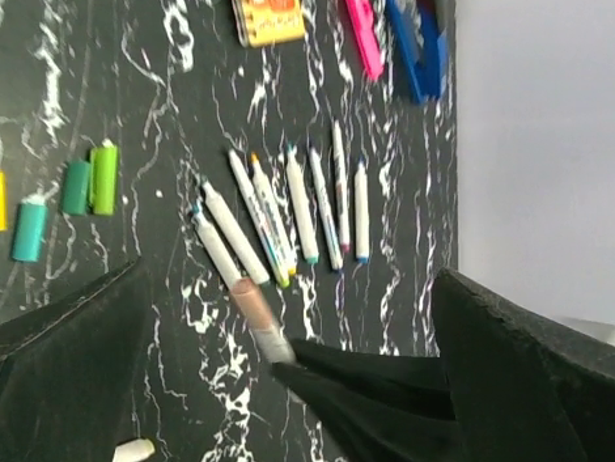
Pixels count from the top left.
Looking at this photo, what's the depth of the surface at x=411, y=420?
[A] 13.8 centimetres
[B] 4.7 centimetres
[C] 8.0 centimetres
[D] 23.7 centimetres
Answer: [D] 23.7 centimetres
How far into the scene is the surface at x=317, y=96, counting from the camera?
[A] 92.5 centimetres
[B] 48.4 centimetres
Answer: [B] 48.4 centimetres
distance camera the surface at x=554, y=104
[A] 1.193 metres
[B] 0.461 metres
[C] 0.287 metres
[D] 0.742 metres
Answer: [D] 0.742 metres
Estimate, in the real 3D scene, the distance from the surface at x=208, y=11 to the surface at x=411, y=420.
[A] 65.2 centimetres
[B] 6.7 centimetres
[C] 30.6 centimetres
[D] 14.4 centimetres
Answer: [C] 30.6 centimetres
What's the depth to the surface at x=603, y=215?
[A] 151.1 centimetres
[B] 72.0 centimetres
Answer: [B] 72.0 centimetres
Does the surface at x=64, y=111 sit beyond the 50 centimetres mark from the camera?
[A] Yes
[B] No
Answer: [B] No
